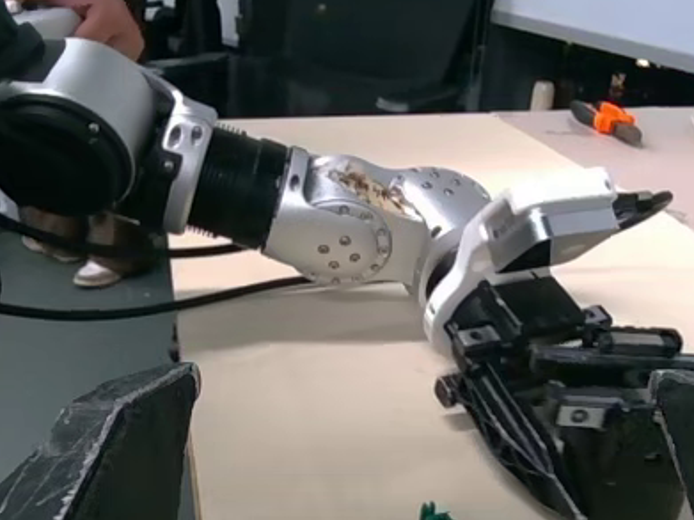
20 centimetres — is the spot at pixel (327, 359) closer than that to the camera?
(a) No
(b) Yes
a
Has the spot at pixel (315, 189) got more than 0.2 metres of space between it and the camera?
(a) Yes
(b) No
a
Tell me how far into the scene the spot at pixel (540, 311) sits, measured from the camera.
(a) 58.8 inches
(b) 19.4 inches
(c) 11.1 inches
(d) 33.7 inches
c
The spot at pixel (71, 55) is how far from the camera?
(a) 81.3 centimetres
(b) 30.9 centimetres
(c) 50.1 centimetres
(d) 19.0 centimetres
b
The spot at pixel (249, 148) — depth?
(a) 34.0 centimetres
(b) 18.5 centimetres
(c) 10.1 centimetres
a
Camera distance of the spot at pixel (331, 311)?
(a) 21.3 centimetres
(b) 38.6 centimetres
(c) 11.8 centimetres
b
